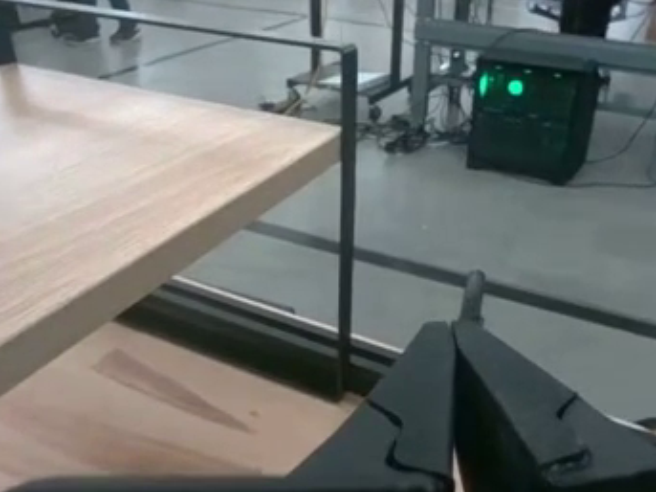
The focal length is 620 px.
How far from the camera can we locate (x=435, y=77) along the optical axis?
3.15m

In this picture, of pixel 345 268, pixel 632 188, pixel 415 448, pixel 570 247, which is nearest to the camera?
pixel 415 448

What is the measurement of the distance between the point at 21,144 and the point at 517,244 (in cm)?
204.6

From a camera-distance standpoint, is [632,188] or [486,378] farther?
[632,188]

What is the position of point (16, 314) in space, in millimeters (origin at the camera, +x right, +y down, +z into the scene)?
(-69, 15, 145)

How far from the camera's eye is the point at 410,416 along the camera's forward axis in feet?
0.23

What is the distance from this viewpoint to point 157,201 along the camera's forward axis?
19.5 cm

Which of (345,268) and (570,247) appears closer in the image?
(345,268)

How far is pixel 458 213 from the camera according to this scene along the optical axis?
2.37 m

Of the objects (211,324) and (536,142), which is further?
(536,142)

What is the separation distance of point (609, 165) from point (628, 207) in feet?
1.48

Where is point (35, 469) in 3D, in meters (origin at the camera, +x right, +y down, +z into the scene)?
(-0.131, 0.101, 0.293)

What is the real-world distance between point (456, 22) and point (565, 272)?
1459 mm

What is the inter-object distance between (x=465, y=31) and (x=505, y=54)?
0.27 metres

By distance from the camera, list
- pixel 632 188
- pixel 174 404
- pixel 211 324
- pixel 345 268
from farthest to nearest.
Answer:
pixel 632 188, pixel 211 324, pixel 174 404, pixel 345 268

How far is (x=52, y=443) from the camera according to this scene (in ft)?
1.00

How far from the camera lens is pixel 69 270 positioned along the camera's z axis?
0.16m

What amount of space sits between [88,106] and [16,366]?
16.6 cm

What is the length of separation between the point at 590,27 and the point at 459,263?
1469mm

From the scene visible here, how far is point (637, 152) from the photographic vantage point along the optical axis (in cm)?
286.1

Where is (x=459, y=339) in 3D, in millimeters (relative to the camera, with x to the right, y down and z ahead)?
(21, 15, 95)

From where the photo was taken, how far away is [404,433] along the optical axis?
0.07 meters

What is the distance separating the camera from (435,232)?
2.23 meters
